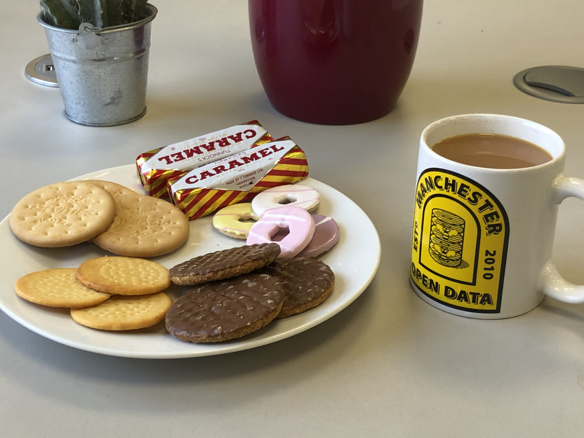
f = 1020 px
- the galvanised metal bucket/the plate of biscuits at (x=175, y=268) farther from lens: The galvanised metal bucket
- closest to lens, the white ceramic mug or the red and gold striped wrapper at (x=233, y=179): The white ceramic mug
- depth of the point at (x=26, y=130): 818 millimetres
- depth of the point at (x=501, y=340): 561 millimetres
